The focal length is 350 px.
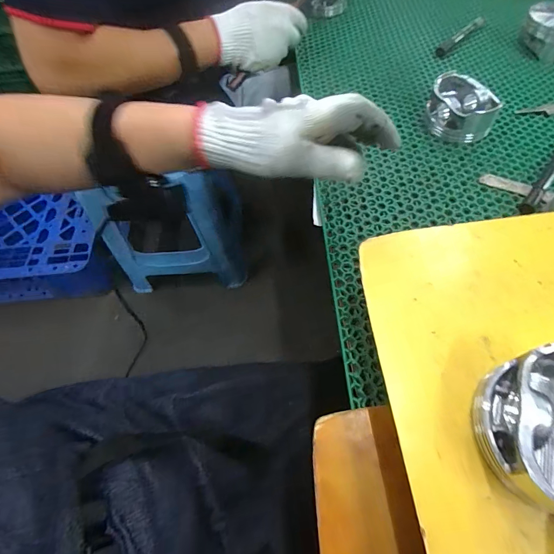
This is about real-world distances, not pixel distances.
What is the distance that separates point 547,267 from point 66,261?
1.094 meters

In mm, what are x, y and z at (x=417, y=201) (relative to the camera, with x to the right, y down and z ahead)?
(166, -90, 385)

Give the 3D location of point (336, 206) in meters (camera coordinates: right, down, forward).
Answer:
(0.070, -0.083, 0.390)

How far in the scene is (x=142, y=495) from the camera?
1.089 feet

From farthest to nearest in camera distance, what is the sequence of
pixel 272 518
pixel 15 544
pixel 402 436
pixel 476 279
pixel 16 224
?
pixel 16 224 > pixel 272 518 > pixel 476 279 > pixel 402 436 > pixel 15 544

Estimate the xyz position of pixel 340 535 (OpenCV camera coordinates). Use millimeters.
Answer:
(46, 179, 257)

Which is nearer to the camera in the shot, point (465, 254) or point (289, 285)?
point (465, 254)

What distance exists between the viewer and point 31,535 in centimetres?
19.9

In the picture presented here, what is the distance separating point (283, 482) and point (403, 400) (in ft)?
0.993

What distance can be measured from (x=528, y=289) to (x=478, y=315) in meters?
0.051

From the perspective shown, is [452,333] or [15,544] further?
[452,333]

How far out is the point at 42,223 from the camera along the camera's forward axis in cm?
106.1

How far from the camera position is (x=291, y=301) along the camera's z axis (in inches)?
44.50

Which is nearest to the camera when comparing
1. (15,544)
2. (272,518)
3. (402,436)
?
(15,544)

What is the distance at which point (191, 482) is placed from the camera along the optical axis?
40.6 cm

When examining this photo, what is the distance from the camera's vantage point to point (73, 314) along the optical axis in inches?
42.24

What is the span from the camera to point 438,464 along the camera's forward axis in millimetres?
224

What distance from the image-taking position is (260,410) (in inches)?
18.75

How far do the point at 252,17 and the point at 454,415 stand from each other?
1.719 ft

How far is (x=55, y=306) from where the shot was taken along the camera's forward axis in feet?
3.562

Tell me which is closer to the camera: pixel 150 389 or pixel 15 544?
pixel 15 544

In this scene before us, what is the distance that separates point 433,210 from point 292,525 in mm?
418

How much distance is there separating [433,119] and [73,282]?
106.0cm
